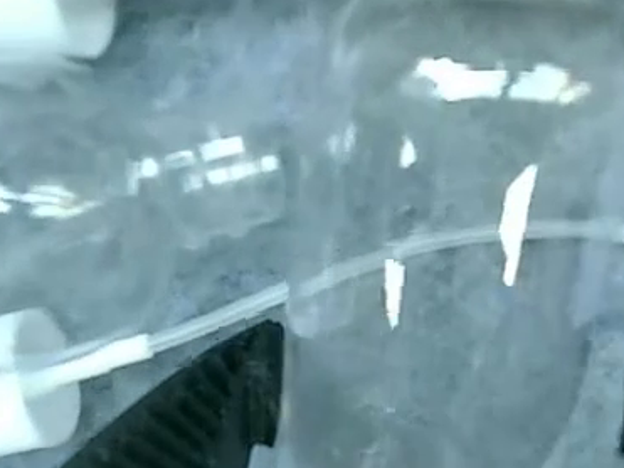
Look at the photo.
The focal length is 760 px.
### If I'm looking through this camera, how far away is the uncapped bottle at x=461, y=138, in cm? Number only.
11.0

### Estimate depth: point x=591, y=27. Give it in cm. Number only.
10.6

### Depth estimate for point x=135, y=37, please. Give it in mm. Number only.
118

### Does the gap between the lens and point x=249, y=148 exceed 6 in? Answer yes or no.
No

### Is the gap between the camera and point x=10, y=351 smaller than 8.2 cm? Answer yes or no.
No

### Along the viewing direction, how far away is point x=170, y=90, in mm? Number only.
120

